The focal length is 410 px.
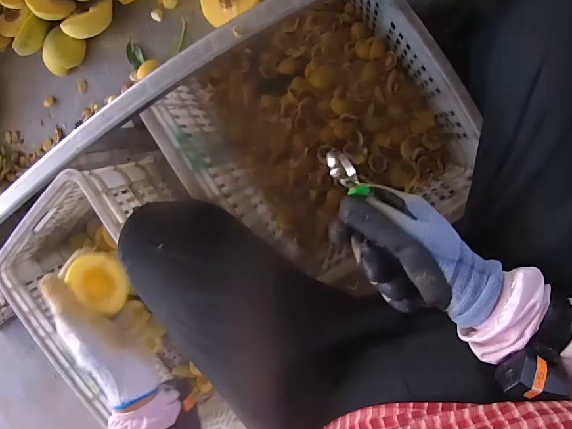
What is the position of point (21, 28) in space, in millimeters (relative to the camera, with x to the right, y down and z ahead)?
(-278, -201, 330)

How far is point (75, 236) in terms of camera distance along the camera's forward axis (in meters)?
0.827

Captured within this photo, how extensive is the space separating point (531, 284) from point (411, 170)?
0.422 meters

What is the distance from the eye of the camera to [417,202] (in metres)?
0.311

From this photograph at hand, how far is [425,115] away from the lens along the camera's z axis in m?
0.638

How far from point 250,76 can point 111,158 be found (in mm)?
287

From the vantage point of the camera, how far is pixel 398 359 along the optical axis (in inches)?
13.49

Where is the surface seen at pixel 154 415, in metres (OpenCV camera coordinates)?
(-0.114, 0.179, 0.315)

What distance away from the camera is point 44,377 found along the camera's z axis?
105.5 centimetres

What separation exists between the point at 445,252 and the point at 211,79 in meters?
0.595

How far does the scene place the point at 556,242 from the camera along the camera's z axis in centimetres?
27.6

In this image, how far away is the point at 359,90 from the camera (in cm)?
64.5

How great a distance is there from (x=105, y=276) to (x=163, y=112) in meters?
0.290

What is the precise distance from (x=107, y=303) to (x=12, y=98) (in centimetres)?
30.3

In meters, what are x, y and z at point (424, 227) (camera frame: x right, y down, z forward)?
(0.101, 0.009, 0.285)

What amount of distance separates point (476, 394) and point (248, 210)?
0.441m

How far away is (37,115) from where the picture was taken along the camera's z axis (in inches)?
15.90

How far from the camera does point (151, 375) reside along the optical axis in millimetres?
347
